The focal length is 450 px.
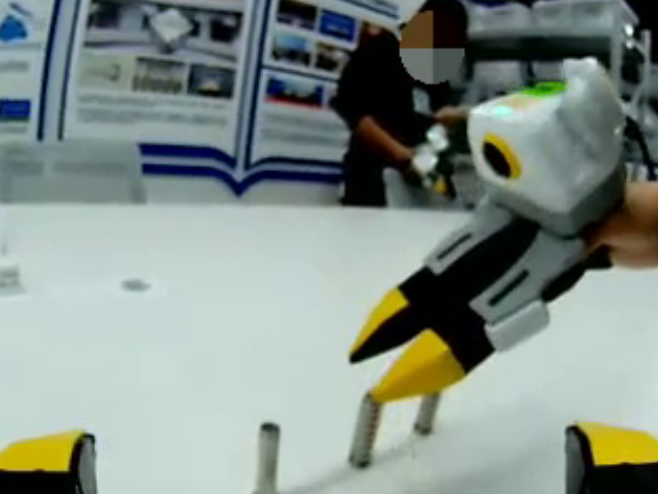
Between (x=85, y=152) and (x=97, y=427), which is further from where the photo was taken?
(x=85, y=152)

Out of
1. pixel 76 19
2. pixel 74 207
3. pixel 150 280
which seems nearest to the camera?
pixel 150 280

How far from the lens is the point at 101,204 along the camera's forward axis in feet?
3.302

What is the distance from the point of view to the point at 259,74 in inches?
90.21

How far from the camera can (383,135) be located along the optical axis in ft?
5.049

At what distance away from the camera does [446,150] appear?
58.63 inches

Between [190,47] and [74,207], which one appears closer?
[74,207]

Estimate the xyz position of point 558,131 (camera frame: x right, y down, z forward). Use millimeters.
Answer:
(106, -52, 182)

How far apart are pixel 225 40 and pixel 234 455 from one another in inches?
89.48

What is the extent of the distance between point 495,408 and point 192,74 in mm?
2180

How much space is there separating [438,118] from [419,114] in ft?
0.257

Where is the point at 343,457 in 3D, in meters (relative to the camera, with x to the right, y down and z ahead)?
(0.011, 0.148, 0.288)

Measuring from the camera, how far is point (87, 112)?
1.854 metres

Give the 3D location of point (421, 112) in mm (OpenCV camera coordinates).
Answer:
(363, -523, 1660)

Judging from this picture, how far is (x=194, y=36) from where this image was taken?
2031mm

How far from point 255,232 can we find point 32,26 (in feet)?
5.604

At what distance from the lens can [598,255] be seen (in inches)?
9.16

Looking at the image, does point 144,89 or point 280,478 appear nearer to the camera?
point 280,478

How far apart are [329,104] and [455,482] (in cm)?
251.9

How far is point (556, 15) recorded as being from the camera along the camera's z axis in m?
2.087

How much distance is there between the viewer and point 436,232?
117.6 centimetres

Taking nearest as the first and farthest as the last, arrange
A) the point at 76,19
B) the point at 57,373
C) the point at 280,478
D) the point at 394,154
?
the point at 280,478
the point at 57,373
the point at 394,154
the point at 76,19

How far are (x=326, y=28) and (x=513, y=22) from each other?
116.6 centimetres
